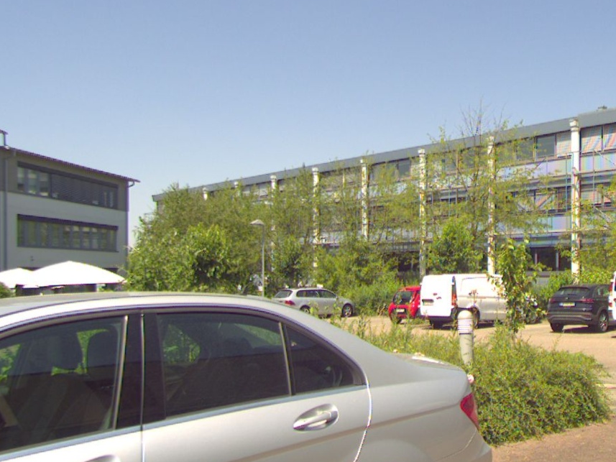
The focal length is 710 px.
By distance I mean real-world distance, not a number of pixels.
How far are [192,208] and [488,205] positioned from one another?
2045cm

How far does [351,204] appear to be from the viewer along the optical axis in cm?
4609

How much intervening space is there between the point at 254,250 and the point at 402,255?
10264 mm

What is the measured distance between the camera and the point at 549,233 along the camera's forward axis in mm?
40372

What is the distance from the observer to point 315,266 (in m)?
44.4

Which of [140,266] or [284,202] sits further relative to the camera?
[284,202]

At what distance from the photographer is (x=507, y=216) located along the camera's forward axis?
3462 centimetres

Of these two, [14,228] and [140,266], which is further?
[14,228]

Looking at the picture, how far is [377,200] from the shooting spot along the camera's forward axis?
45463 millimetres

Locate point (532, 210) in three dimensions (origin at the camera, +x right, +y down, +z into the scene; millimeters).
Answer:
(12338, -1096, 37972)

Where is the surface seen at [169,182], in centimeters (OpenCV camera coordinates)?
(-932, -310, 5049)

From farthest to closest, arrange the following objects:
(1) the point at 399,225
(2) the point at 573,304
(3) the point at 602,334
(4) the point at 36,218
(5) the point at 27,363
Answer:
1. (4) the point at 36,218
2. (1) the point at 399,225
3. (2) the point at 573,304
4. (3) the point at 602,334
5. (5) the point at 27,363

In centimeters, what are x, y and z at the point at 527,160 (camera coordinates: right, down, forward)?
(1318, -406, 4175)

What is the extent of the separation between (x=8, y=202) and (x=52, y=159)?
16.9ft

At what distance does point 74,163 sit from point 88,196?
3.71 metres

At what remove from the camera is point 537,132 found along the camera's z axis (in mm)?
41485

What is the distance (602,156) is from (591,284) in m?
19.1

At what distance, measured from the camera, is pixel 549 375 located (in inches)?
290

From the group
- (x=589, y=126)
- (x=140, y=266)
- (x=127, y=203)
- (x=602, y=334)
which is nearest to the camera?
(x=140, y=266)

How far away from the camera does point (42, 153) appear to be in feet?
158

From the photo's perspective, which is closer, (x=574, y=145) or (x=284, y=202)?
(x=574, y=145)

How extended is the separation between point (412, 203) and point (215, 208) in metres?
14.6

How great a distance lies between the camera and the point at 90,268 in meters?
27.2
